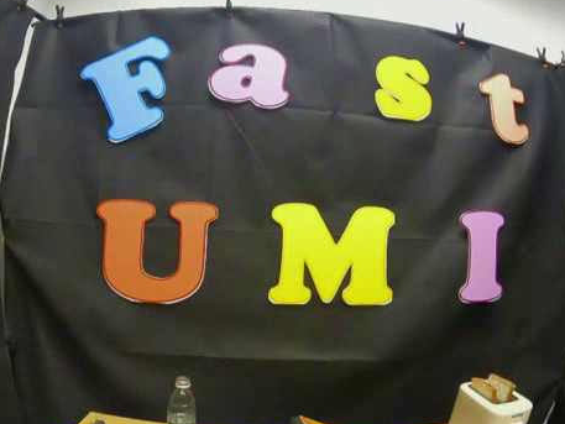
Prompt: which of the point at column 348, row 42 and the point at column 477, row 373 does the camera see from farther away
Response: the point at column 348, row 42

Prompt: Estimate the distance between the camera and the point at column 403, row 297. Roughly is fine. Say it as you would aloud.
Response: thirty-nine inches

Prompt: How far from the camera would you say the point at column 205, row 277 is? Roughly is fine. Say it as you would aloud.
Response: thirty-eight inches

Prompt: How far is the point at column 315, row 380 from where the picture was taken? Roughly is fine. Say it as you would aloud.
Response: thirty-seven inches

